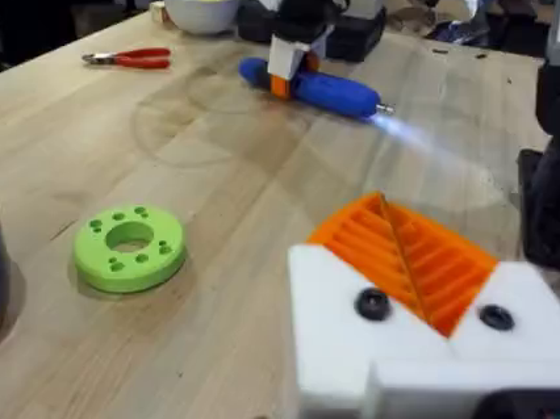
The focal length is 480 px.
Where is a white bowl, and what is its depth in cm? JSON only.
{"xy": [204, 17], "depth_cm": 82.3}
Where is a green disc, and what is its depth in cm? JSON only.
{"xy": [118, 269], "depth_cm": 36.5}
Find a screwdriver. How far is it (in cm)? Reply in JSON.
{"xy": [335, 95], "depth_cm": 61.6}
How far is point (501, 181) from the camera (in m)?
0.516
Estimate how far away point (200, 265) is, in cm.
39.3
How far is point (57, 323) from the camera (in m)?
0.340
